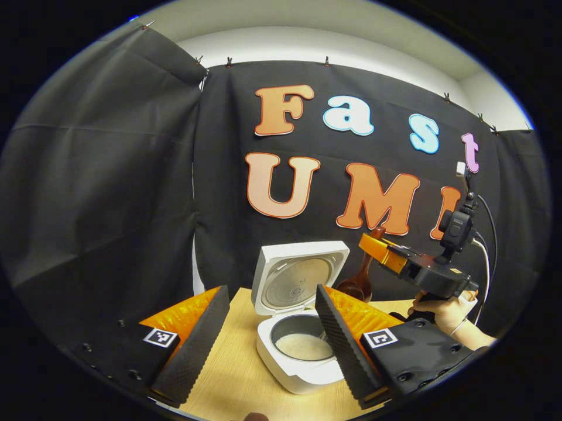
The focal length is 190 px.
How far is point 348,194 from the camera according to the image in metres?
0.765

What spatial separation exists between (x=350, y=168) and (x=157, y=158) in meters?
0.827

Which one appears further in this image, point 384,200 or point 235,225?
point 235,225

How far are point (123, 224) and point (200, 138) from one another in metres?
0.625

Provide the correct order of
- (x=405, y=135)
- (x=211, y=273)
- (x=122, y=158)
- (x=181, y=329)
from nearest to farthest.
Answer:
(x=181, y=329)
(x=122, y=158)
(x=405, y=135)
(x=211, y=273)

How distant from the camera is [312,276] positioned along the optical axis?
420mm

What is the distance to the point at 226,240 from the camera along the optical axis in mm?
931

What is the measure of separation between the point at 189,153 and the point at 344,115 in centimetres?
79.4

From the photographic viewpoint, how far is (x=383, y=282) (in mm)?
787

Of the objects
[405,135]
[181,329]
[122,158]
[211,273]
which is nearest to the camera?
[181,329]

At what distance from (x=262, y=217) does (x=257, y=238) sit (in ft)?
0.413

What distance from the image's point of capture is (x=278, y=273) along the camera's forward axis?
360 millimetres

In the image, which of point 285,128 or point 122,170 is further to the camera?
point 285,128

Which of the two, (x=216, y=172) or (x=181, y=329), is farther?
(x=216, y=172)

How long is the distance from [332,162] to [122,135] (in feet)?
2.793

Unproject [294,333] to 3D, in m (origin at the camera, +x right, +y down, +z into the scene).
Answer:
(0.048, 0.423, 0.452)

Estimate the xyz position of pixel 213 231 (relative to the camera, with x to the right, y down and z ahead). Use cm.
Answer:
(-34.9, 12.7, 92.7)

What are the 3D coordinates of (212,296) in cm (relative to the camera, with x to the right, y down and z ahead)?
(-5.3, 7.7, 12.6)

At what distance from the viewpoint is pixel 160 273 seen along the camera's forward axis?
26.62 inches

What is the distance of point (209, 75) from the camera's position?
78.9 centimetres

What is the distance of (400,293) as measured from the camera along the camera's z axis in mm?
782

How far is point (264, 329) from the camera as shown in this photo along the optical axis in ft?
1.274

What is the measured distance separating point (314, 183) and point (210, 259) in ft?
2.291
